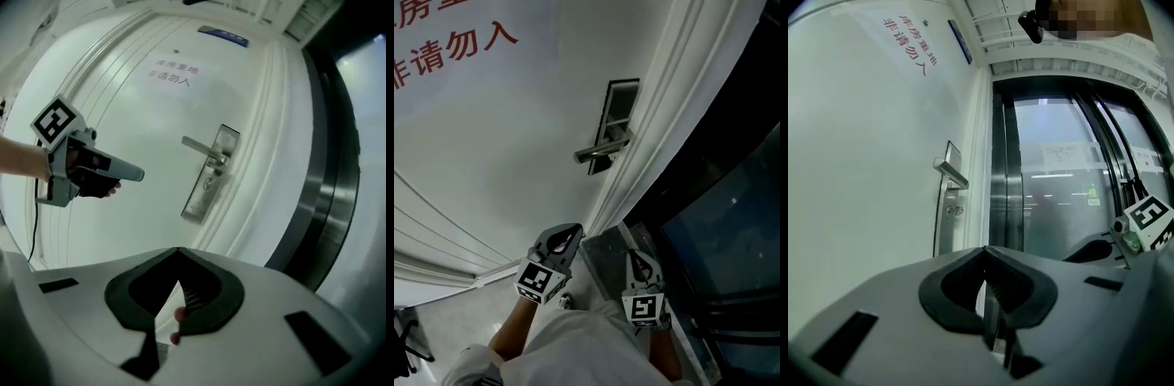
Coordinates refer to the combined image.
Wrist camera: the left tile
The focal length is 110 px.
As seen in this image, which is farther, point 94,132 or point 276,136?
point 276,136

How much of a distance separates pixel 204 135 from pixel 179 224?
30.7 cm

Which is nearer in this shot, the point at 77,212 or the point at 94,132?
the point at 94,132

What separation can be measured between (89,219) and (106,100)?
0.49 m

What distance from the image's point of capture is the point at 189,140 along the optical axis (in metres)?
0.28

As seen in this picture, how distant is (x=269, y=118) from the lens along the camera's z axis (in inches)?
12.68

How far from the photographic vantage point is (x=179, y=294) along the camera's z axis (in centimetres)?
35.2

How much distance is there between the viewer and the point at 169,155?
34.7 centimetres

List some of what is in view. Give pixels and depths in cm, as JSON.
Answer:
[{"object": "lock cylinder", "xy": [216, 179], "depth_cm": 35.6}]

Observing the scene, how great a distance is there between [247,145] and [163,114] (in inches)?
11.49

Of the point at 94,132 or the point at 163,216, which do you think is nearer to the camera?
the point at 94,132

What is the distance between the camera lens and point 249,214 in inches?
12.97

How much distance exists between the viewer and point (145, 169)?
343 mm

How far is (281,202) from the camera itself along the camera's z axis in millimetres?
354

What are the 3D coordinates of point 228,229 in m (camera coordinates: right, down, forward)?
(0.109, 0.112, 0.340)

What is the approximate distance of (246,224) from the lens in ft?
1.08

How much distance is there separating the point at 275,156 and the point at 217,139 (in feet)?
0.64

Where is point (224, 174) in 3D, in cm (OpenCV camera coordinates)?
(10.3, -5.9, 35.9)
